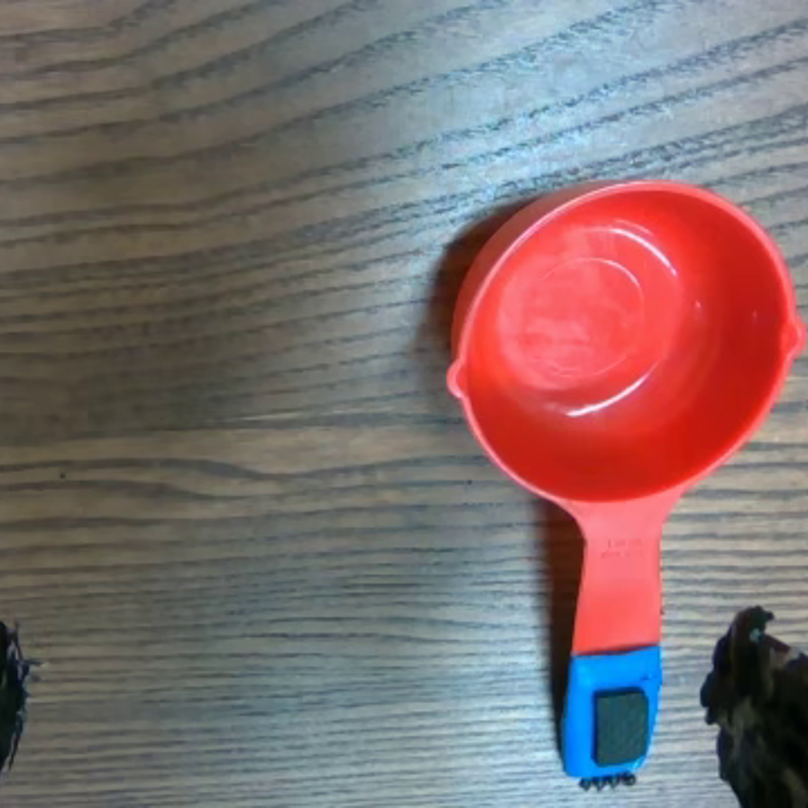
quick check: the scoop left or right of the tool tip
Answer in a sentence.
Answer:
I'm going with right.
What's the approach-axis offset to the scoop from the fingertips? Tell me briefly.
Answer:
About 82 mm along the axis.
